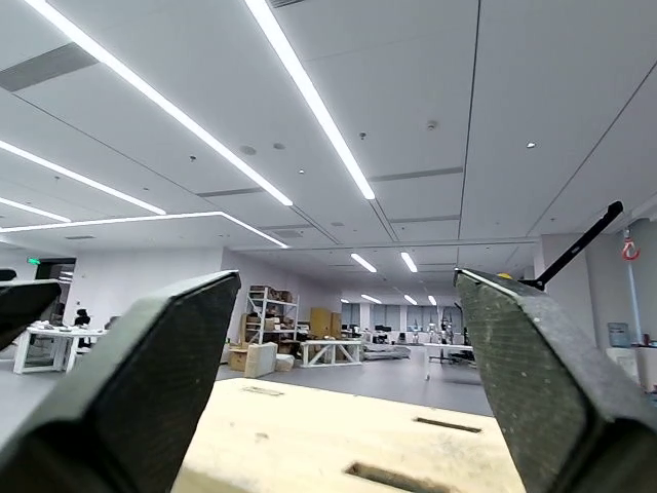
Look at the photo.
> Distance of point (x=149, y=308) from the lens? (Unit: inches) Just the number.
2.5
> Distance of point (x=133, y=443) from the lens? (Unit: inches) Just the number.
2.1
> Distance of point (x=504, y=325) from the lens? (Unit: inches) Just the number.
2.8
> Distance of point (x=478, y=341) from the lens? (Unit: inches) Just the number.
3.3
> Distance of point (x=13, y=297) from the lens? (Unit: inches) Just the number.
7.4
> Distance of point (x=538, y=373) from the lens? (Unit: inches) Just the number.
2.4
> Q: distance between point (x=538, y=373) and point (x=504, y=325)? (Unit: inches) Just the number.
0.5
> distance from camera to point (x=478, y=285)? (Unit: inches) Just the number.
3.3
